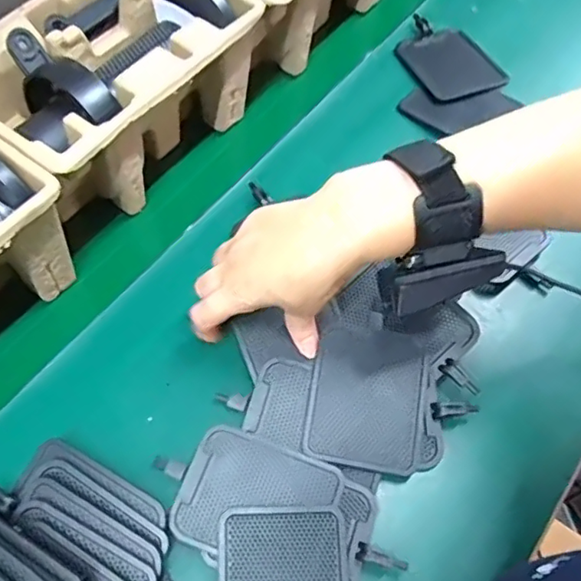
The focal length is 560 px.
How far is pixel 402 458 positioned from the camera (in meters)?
0.38

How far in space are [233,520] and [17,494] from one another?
140 mm

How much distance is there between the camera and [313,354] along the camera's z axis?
0.40 meters

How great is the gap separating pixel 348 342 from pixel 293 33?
1.020ft

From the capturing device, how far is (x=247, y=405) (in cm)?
38.7

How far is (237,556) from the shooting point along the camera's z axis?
1.092ft

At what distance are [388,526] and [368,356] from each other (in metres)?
0.12

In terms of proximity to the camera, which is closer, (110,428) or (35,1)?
(110,428)

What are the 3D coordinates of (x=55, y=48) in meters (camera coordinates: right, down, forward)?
(-0.178, -0.180, 0.441)

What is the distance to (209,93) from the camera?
516mm

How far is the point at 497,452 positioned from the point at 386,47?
0.43 meters

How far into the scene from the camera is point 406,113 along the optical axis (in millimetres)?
566

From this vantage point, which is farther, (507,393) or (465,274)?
(507,393)

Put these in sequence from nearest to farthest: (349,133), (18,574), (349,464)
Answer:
(18,574) → (349,464) → (349,133)

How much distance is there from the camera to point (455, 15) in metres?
0.65

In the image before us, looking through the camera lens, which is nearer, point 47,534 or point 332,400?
point 47,534

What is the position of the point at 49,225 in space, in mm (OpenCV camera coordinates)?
(-169, -44, 392)

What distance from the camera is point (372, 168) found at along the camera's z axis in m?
0.33

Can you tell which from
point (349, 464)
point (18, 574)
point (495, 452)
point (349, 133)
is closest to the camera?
point (18, 574)

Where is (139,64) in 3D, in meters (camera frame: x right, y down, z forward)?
(-0.112, -0.164, 0.432)

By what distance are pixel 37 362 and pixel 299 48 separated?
379mm

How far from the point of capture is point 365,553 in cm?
34.1

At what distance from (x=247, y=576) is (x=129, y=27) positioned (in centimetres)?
44.6
